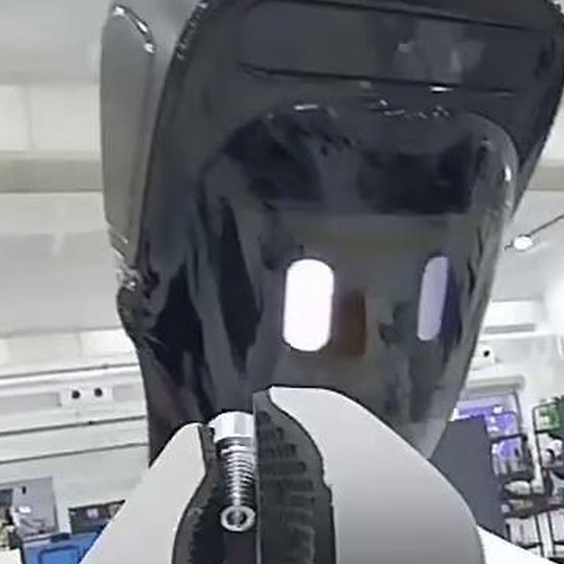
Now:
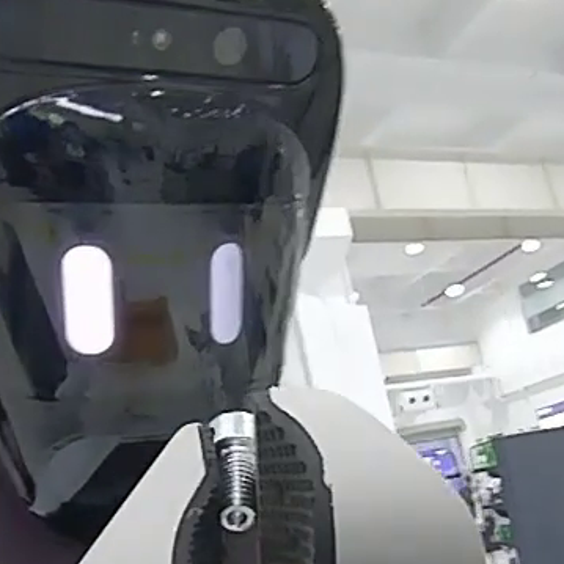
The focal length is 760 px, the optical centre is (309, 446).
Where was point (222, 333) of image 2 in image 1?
[425, 332]
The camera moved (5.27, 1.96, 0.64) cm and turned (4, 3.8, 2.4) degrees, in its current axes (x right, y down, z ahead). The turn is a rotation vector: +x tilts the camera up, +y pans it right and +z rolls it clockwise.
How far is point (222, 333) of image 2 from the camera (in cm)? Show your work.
In image 1: (425, 332)
Lens distortion: small
Without the rotation = (425, 332) rotated by (-4, -3.8, -2.4) degrees = (369, 383)
Shift in x = 369 − 222 = 147 px
Pixels from centre = 369 − 309 = 60 px
Depth = (focal length × move right − pixels from centre × move ahead) ÷ shift = (760 × 5.27 − 60 × 0.64) ÷ 147 = (4005.2 − 38.4) ÷ 147 = 3966.8 ÷ 147 = 27.0 cm
